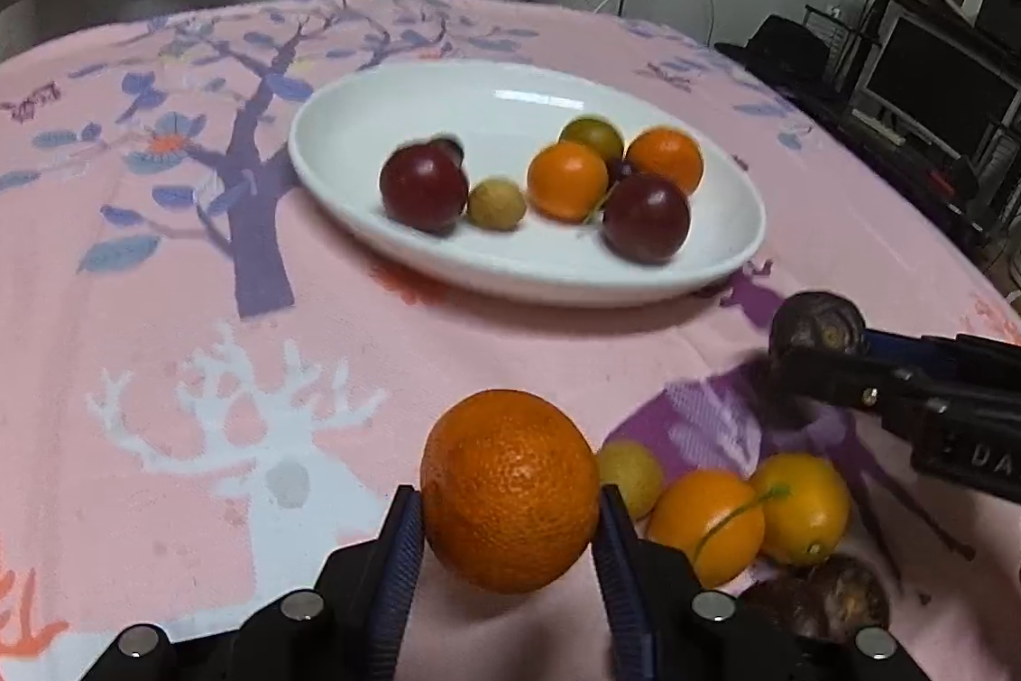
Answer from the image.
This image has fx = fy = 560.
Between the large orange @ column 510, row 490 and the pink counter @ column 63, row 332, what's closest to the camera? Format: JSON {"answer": "large orange"}
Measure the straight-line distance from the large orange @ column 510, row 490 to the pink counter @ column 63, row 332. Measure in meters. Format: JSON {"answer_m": 0.193}
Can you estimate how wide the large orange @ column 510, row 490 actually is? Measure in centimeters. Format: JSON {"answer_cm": 3.8}
